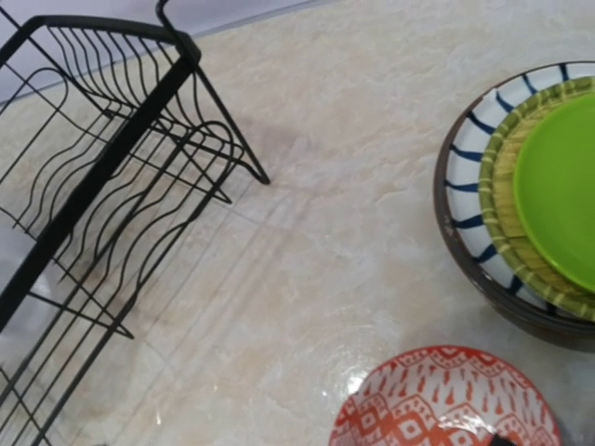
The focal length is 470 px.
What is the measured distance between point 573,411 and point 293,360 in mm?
184

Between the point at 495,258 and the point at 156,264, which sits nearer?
the point at 495,258

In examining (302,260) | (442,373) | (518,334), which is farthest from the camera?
(302,260)

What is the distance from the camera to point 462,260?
0.283 m

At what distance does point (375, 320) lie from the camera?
317 millimetres

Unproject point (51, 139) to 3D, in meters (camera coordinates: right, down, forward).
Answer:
(-0.329, -0.114, 0.600)

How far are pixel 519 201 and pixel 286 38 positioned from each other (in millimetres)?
336

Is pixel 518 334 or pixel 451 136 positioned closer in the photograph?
pixel 518 334

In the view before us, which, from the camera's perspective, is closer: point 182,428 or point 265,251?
point 182,428

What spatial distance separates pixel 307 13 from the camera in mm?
513

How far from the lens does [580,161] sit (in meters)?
0.270

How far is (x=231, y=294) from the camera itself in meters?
0.372

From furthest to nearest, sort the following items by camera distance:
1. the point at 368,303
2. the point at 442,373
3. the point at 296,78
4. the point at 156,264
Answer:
the point at 296,78, the point at 156,264, the point at 368,303, the point at 442,373

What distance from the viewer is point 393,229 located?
34.5cm

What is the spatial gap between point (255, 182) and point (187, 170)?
82mm

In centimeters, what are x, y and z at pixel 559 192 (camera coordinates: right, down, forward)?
(16.2, -1.9, 26.6)

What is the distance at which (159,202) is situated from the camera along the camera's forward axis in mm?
452

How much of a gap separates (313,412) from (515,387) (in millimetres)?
135

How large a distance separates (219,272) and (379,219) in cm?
13.6

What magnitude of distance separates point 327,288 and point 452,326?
93mm

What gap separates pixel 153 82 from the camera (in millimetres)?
559

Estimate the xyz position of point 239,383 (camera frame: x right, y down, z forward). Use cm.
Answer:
(-3.9, 11.6, 33.2)

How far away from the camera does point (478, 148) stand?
1.063 feet
